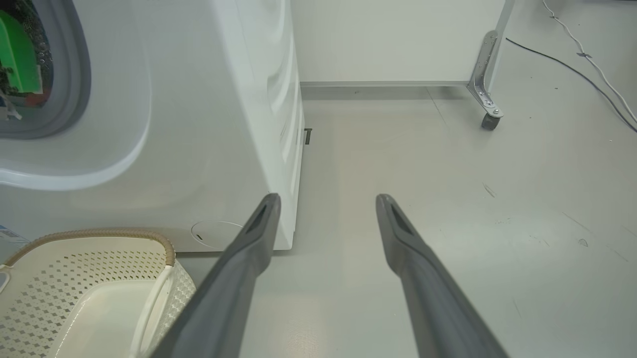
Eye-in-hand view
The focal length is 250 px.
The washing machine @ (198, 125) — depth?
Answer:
0.245 m
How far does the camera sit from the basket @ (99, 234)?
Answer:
0.364 m
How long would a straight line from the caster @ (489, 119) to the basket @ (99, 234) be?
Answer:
0.936 m
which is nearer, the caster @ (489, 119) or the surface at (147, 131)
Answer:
the surface at (147, 131)
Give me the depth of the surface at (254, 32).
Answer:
0.251 m
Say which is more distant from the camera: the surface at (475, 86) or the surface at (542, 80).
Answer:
the surface at (542, 80)
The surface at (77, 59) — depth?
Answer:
0.211 m
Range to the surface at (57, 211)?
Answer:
0.357 m
